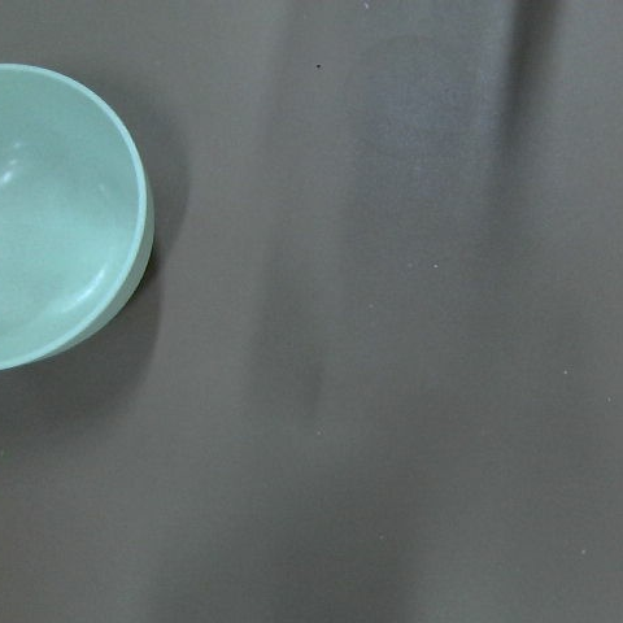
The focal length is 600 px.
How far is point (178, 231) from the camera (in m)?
0.308
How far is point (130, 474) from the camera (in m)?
0.290
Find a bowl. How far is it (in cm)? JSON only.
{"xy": [57, 213], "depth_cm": 30.6}
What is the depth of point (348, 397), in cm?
29.5
